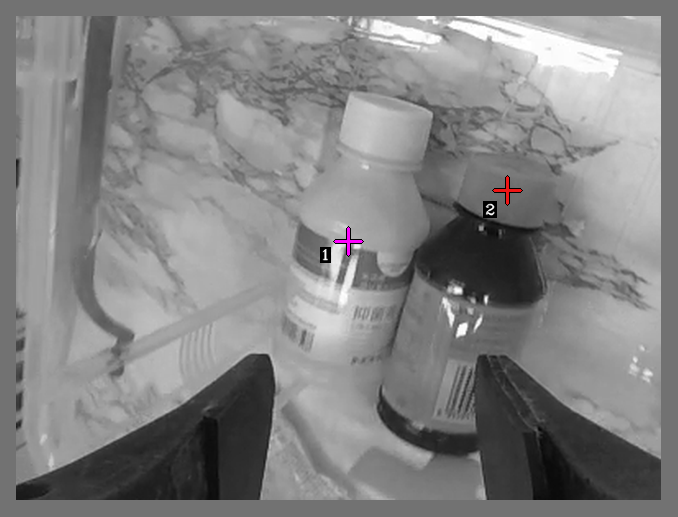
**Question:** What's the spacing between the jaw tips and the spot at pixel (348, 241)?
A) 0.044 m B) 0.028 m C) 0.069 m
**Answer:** C

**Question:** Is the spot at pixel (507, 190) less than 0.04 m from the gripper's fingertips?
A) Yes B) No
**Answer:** B

